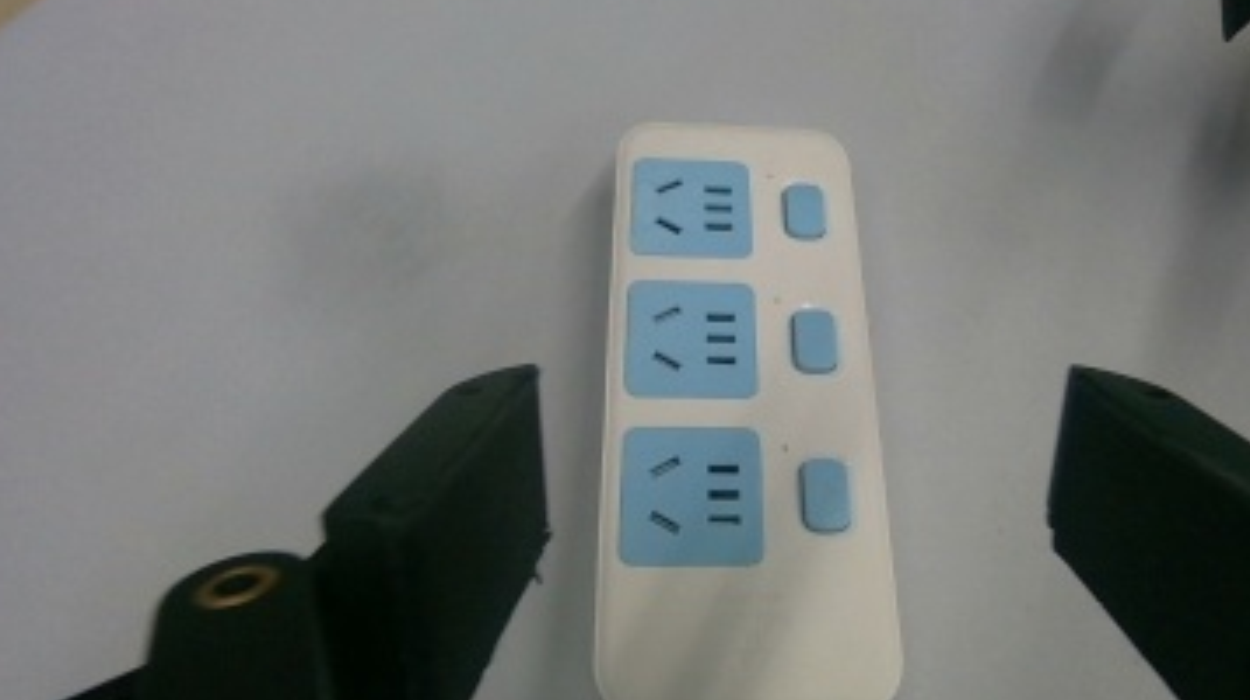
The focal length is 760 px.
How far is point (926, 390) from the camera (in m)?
0.231
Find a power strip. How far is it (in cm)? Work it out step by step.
Pixel: (751, 421)
Edge pixels: (602, 434), (878, 446)
Apparent size = √((878 − 602)² + (446 − 434)²) = 276 px
Physical size ≈ 6.9 cm
Depth = focal length × physical size ÷ apparent size = 760 × 6.9 ÷ 276 = 19.0 cm
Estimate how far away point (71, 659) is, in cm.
18.2
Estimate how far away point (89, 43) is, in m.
0.261
